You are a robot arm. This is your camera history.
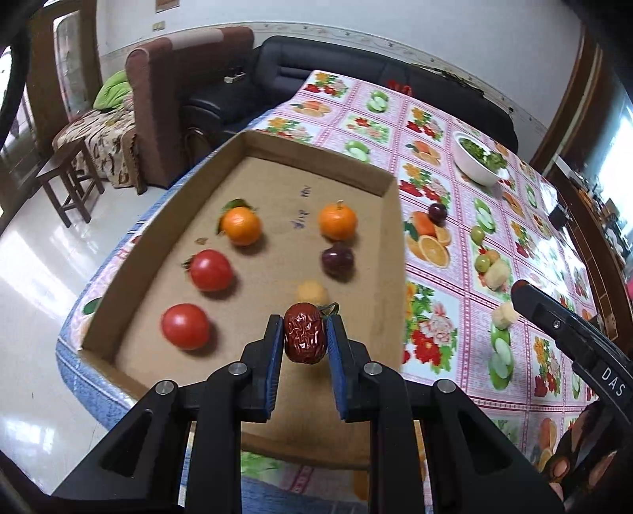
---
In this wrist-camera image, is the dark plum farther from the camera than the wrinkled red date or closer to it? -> farther
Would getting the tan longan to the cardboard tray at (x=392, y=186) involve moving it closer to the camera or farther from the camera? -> farther
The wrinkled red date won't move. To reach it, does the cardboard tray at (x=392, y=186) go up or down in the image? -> down
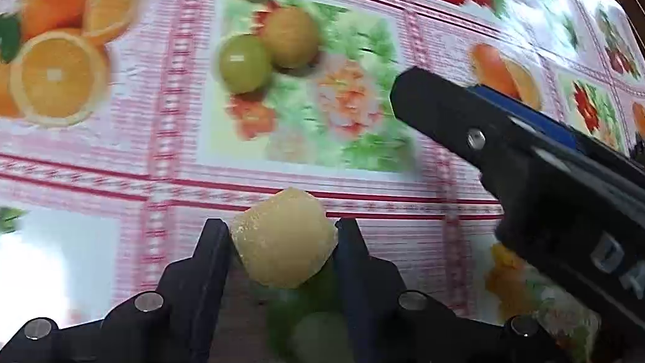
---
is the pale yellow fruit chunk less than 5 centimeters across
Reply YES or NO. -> YES.
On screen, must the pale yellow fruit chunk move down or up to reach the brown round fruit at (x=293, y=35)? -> up
